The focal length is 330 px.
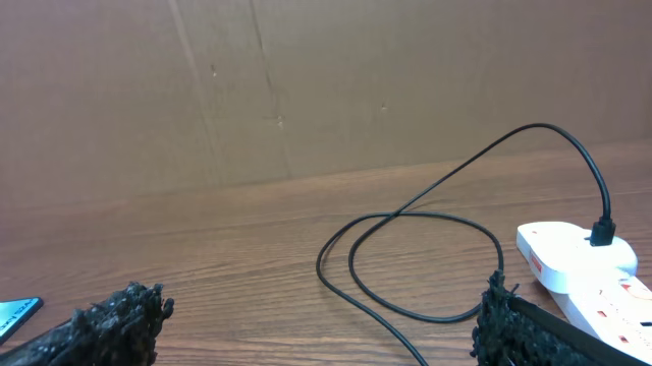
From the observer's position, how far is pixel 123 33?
58.9 cm

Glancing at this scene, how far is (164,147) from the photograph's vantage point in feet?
2.214

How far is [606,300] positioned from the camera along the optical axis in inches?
10.30

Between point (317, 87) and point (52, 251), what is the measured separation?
54.6 centimetres

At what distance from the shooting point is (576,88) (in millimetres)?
539

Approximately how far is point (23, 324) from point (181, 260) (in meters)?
0.191

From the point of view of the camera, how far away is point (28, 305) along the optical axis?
42.3cm

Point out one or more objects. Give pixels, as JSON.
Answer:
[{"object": "cable", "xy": [397, 214]}]

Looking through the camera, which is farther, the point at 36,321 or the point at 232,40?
the point at 232,40

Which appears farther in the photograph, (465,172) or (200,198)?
(200,198)

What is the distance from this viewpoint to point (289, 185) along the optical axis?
2.094 feet

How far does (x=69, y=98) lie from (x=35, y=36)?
11.7 centimetres

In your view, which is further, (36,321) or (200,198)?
(200,198)

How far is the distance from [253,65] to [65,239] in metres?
0.470

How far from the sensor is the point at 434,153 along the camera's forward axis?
0.612m

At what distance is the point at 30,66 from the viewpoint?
2.088 ft

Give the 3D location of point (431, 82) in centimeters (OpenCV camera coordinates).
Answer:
(18.5, -16.9, 56.4)

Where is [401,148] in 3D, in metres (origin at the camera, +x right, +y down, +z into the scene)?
(0.147, -0.061, 0.617)
